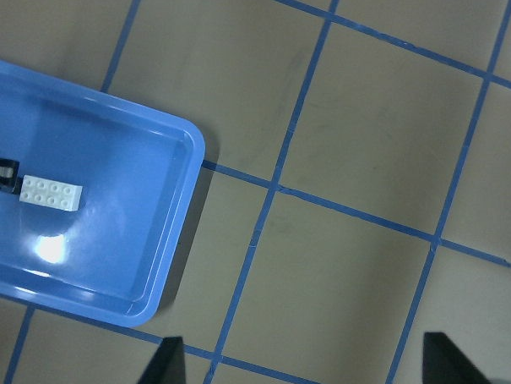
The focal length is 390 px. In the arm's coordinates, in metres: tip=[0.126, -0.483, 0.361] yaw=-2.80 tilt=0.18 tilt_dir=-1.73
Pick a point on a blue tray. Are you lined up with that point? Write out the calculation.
Blue tray: at (95, 262)
Spot straight below the gripper: (259, 257)
Gap right in the picture ≈ -0.213 m
Gap up in the picture ≈ -0.001 m
Picture right, in the arm's axes = (cos(yaw), sin(yaw)) = (cos(-2.80), sin(-2.80)) = (-0.942, -0.335)
Picture up, in the arm's axes = (-sin(yaw), cos(yaw)) = (0.335, -0.942)
Move = gap right × picture right + gap up × picture up = -0.213 × (-0.942, -0.335) + (-0.001) × (0.335, -0.942) = (0.200, 0.072) m
New position = tip + move = (0.126, -0.483) + (0.200, 0.072) = (0.326, -0.411) m
Distance to move = √(0.200² + 0.072²) = 0.213 m
Lined up (within 0.02 m)? 0.213 ≥ 0.02, so no
